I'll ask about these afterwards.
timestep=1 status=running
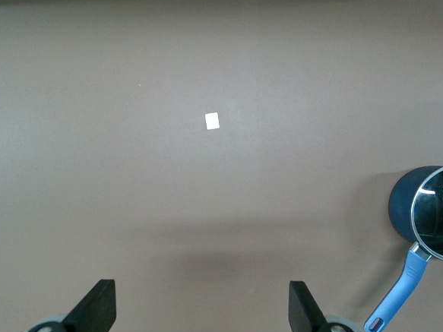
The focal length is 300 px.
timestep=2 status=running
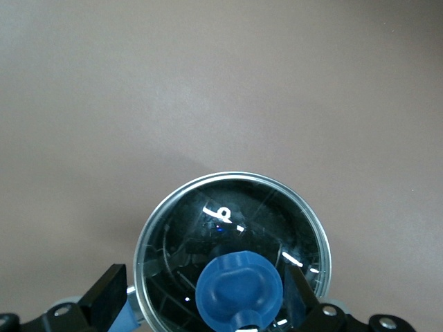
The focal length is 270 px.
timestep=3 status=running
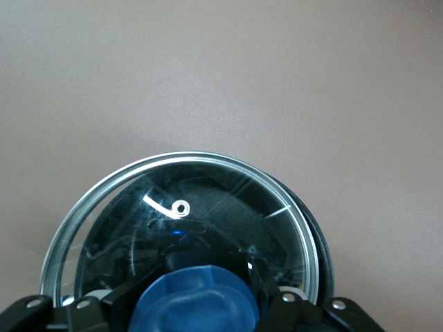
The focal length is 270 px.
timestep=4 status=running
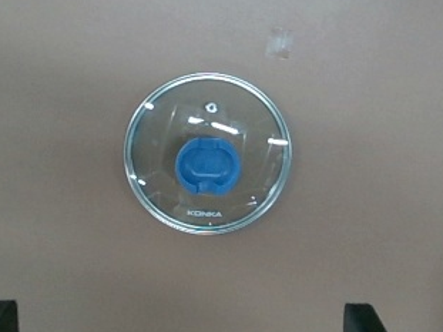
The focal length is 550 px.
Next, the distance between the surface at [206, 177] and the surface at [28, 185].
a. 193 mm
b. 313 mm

a. 193 mm

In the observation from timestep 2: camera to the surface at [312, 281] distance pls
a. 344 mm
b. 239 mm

b. 239 mm

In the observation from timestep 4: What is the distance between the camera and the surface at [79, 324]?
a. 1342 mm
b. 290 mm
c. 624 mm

c. 624 mm

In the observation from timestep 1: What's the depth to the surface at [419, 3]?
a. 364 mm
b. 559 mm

b. 559 mm

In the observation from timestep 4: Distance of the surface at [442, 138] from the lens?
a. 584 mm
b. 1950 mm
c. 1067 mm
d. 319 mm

a. 584 mm

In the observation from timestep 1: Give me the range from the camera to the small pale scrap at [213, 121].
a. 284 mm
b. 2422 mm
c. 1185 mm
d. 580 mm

d. 580 mm

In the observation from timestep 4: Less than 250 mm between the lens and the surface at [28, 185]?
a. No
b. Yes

a. No

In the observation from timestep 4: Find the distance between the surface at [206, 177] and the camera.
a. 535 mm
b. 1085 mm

a. 535 mm

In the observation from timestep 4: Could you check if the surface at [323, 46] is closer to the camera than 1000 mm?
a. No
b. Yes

b. Yes

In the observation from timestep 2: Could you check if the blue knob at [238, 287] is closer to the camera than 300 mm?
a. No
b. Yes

b. Yes

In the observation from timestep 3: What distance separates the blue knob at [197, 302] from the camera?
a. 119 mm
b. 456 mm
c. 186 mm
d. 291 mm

a. 119 mm

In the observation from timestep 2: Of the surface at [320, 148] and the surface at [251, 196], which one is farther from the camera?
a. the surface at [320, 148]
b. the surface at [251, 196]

a. the surface at [320, 148]

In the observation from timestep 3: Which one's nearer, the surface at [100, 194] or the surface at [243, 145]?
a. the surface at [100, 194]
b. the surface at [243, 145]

a. the surface at [100, 194]

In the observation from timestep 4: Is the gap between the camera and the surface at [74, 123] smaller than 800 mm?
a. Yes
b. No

a. Yes

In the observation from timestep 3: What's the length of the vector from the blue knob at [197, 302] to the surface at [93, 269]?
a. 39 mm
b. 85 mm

b. 85 mm

